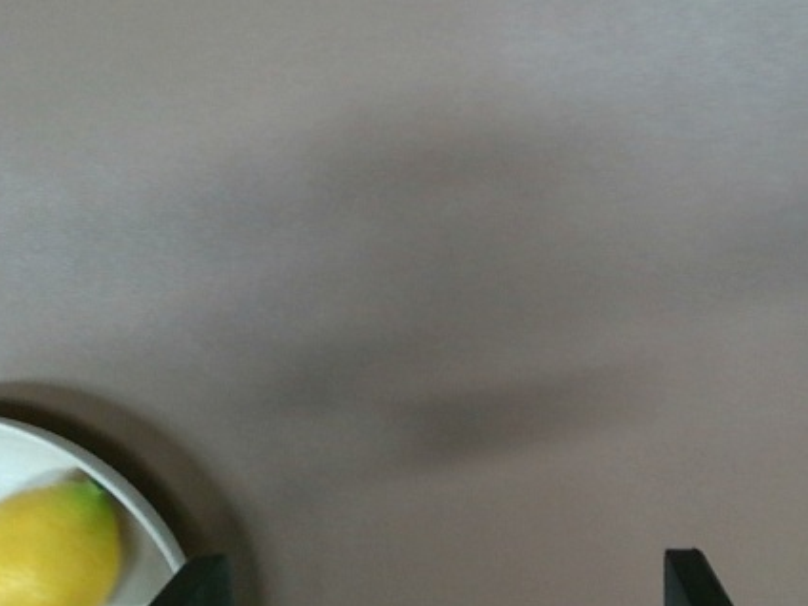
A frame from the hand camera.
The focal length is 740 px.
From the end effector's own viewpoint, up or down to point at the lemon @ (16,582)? down
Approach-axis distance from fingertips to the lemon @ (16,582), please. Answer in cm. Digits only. 11.3
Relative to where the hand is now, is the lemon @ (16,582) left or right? left
